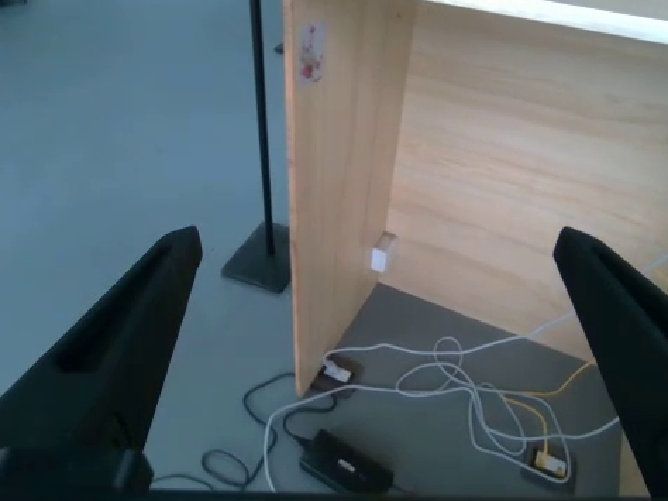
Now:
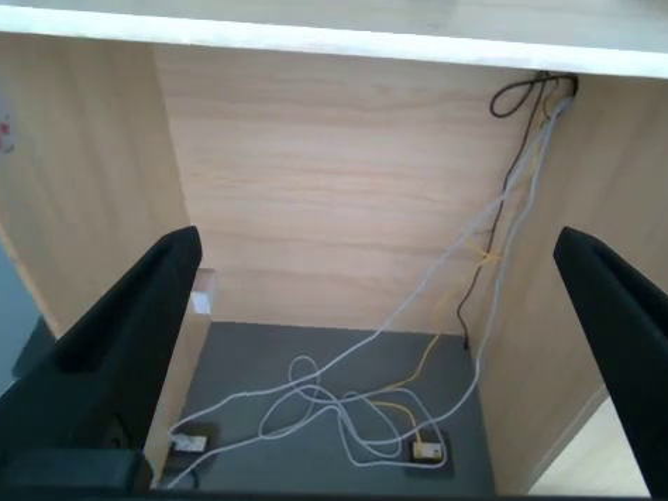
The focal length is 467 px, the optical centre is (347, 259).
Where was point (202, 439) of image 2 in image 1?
[346, 373]
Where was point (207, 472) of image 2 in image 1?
[346, 399]
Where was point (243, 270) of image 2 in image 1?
[421, 242]
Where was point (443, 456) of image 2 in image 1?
[565, 475]
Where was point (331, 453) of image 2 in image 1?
[455, 428]
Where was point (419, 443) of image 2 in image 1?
[544, 454]
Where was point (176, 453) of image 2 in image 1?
[324, 376]
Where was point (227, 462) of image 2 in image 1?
[363, 399]
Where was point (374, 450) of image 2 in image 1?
[496, 442]
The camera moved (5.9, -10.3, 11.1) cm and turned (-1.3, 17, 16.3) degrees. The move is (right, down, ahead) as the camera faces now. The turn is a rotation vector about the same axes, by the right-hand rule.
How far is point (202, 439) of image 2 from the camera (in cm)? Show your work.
In image 1: (346, 373)
Lens distortion: small
Corrected for the turn = (346, 373) rotated by (1.3, -17, -16.3) degrees = (238, 381)
Disparity in y = 381 - 439 = -58 px
Pixels from centre = 381 - 259 = 122 px
Depth = (focal length * move down - pixels from centre * move ahead) / disparity = (467 * (-10.3) - 122 * 11.1) / (-58) = (-4810.1 - 1354.2) / (-58) = -6164.3 / (-58) = 106.3 cm
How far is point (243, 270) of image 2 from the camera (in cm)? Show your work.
In image 1: (421, 242)
Lens distortion: small
Corrected for the turn = (421, 242) rotated by (1.3, -17, -16.3) degrees = (274, 231)
Disparity in y = 231 - 270 = -39 px
Pixels from centre = 231 - 259 = -28 px
Depth = (focal length * move down - pixels from centre * move ahead) / disparity = (467 * (-10.3) - (-28) * 11.1) / (-39) = (-4810.1 - (-310.8)) / (-39) = -4499.3 / (-39) = 115.4 cm
